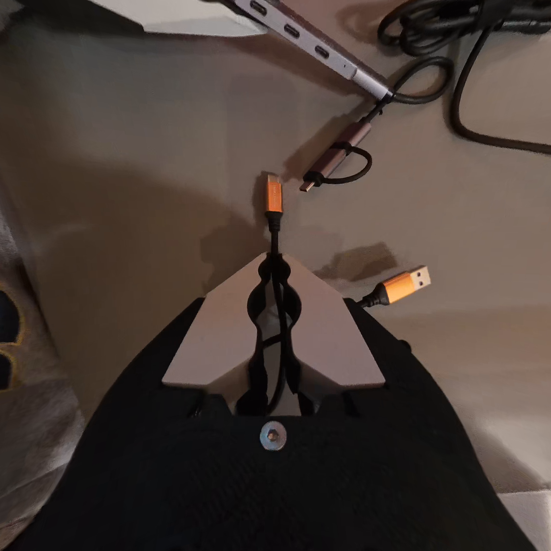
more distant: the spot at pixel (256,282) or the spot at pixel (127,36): The spot at pixel (127,36)
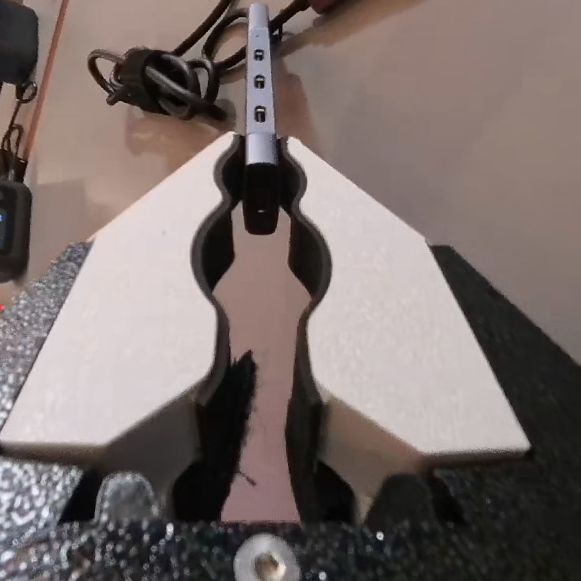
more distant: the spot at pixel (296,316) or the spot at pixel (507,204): The spot at pixel (296,316)
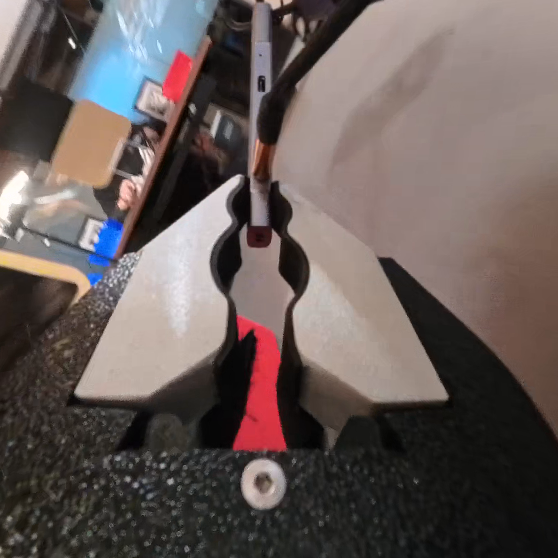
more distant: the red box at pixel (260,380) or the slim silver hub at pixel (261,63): The red box
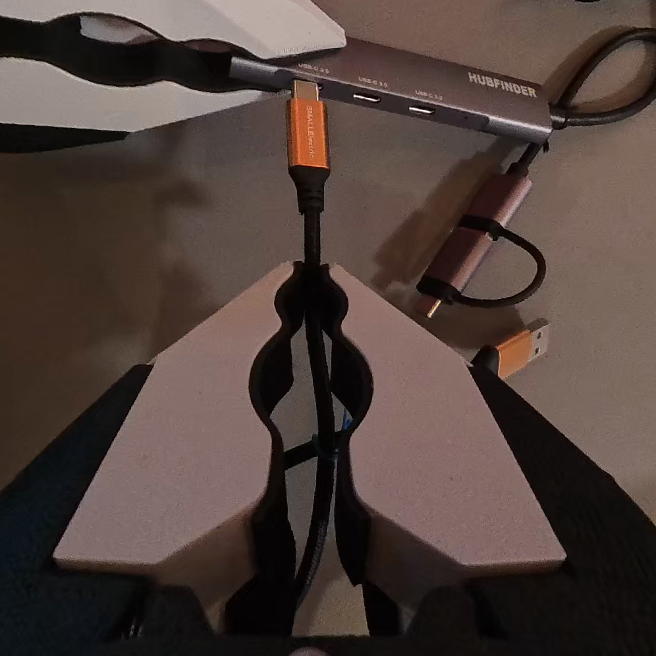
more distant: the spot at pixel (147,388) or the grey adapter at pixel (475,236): The grey adapter at pixel (475,236)
